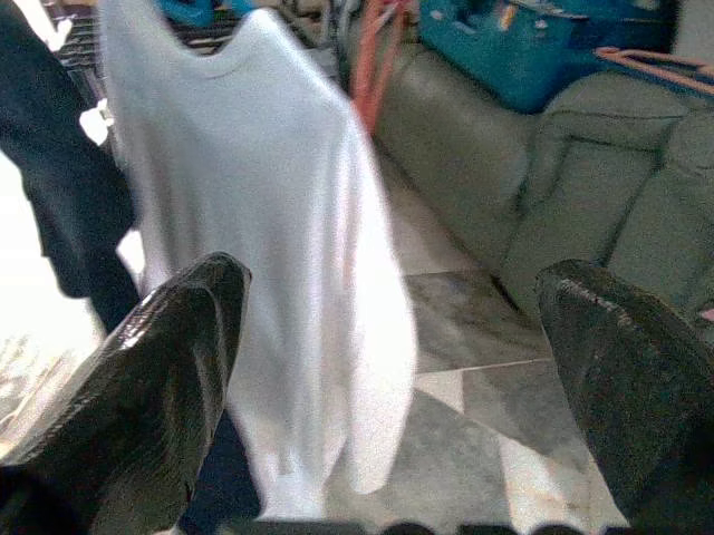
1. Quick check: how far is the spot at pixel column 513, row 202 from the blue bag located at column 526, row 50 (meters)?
0.271 m
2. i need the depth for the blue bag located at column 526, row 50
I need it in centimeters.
80.5 cm
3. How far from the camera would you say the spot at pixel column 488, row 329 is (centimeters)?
97.3 cm
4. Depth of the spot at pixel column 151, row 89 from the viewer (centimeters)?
35.8 cm
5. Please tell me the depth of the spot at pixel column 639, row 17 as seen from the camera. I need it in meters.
0.774 m
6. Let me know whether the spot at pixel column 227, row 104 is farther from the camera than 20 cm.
yep
